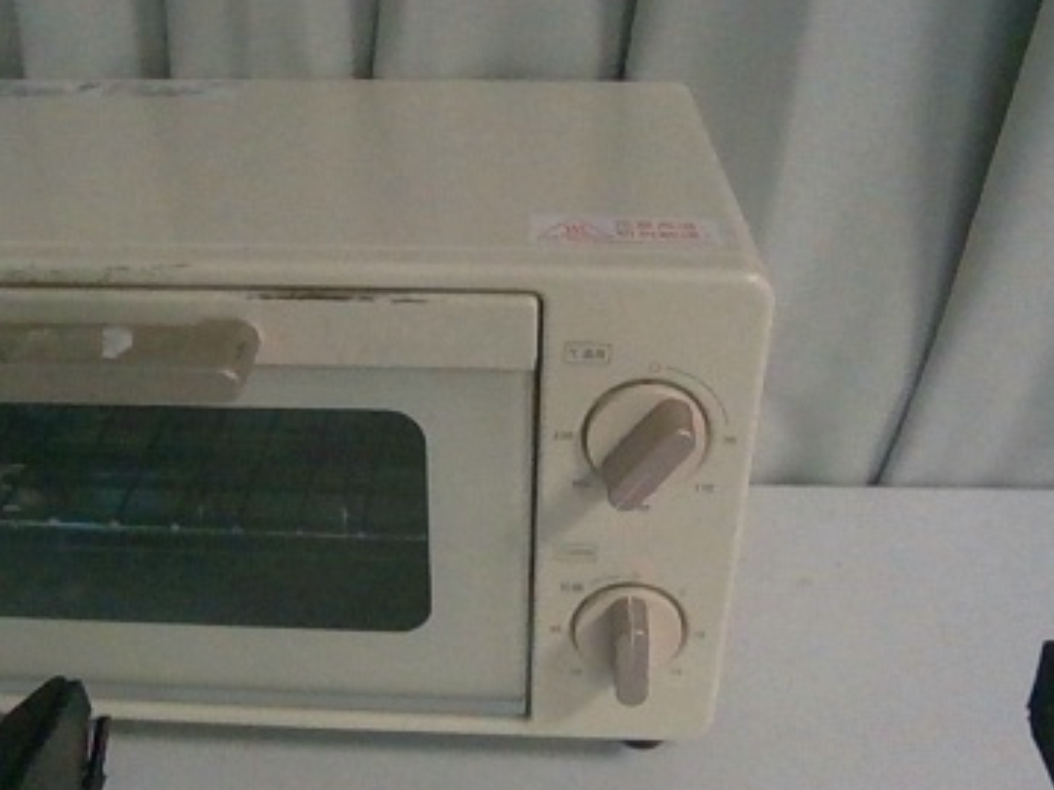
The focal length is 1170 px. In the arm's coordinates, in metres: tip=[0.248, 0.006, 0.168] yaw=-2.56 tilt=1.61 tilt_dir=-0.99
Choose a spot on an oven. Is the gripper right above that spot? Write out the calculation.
Oven: pixel (171, 397)
Where the gripper would land: below the picture
Gap right in the picture ~ -0.078 m
Gap up in the picture ~ 0.204 m
Picture right, in the arm's axes = (cos(yaw), sin(yaw)) = (cos(-2.56), sin(-2.56)) = (-0.836, -0.549)
Picture up, in the arm's axes = (-sin(yaw), cos(yaw)) = (0.549, -0.836)
Move = gap right * picture right + gap up * picture up = -0.078 * (-0.836, -0.549) + 0.204 * (0.549, -0.836) = (0.177, -0.128) m
Target = tip + move = (0.248, 0.006) + (0.177, -0.128) = (0.425, -0.122) m
Length of the move = sqrt(0.177**2 + (-0.128)**2) = 0.218 m
Lined up (within 0.02 m)? 0.218 >= 0.02, so no
